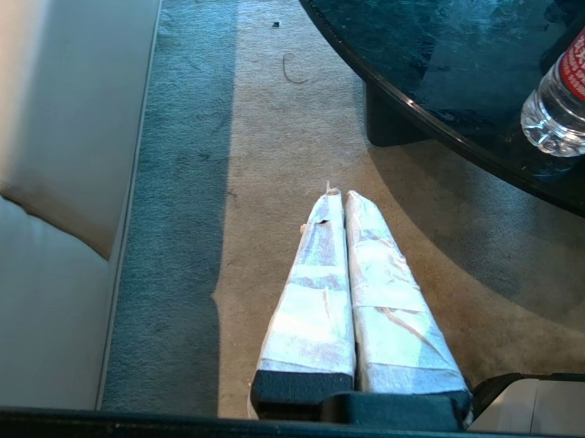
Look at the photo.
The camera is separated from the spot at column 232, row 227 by 78.1cm.
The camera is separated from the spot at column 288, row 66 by 93.2cm.
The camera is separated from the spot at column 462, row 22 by 37.4cm.
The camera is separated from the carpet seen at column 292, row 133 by 85.9cm.
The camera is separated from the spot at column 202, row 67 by 94.4cm.
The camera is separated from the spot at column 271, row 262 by 75.0cm.
